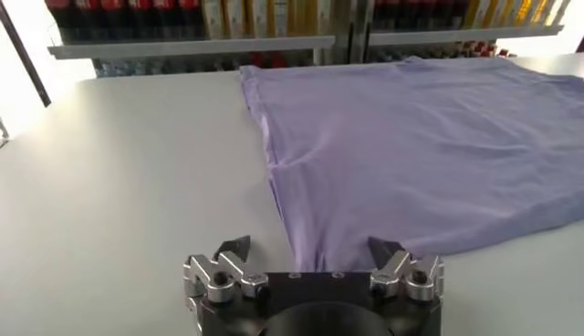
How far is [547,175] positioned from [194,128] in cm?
39.7

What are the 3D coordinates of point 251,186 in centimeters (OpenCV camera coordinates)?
(-4.2, 1.5, 29.1)

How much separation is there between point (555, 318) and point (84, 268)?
0.326m

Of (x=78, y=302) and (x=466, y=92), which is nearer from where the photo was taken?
(x=78, y=302)

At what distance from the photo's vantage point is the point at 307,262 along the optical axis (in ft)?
0.786

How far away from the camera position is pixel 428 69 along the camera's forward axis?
1.819ft

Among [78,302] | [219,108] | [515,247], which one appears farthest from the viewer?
[219,108]

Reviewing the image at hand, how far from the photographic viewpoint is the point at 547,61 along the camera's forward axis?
638mm

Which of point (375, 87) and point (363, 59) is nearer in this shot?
point (375, 87)

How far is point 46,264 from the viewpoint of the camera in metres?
0.216

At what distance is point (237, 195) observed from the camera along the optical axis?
28.0cm

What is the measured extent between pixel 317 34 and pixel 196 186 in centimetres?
90.0

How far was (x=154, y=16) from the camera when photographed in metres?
0.899

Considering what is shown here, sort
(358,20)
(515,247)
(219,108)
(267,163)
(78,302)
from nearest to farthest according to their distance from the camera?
(78,302) < (515,247) < (267,163) < (219,108) < (358,20)

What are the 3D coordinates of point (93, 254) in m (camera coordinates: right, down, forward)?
(-0.152, 0.063, 0.224)

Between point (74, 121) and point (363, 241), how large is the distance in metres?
0.389

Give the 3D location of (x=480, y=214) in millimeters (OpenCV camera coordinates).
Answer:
(160, 37, 256)

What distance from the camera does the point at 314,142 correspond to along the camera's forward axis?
34.8cm

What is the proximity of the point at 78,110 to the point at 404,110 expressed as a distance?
451 mm

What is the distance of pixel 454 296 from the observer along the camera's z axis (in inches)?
8.08

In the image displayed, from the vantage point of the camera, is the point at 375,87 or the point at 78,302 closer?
the point at 78,302

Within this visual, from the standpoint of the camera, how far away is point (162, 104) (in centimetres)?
42.8

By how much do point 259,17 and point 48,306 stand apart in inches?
38.02
